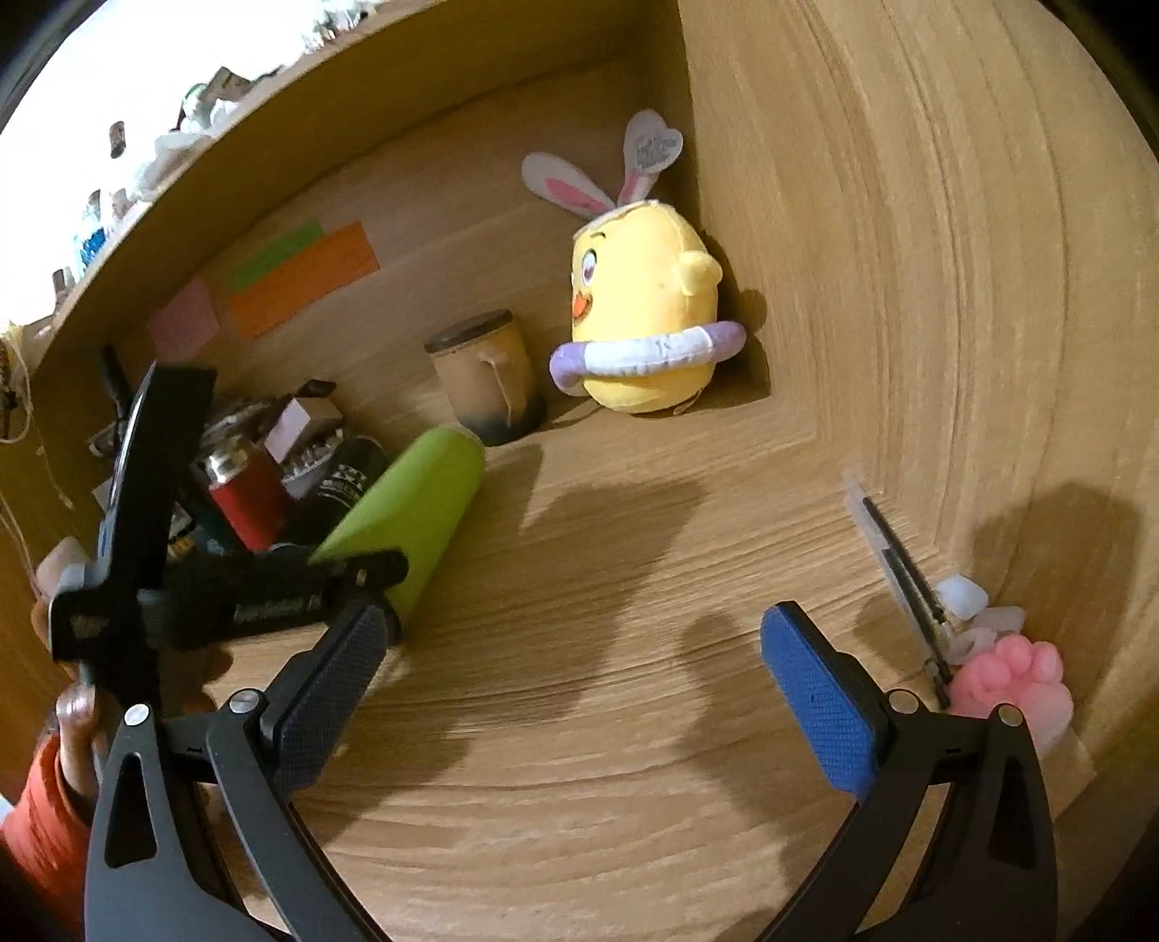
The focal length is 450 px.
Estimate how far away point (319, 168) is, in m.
0.32
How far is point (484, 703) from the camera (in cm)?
17.8
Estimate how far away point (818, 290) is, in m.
0.21
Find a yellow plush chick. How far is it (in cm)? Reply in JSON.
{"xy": [645, 276], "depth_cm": 29.4}
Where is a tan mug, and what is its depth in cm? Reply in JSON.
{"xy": [480, 358], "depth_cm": 37.6}
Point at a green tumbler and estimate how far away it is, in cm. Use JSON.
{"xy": [412, 511], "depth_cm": 26.7}
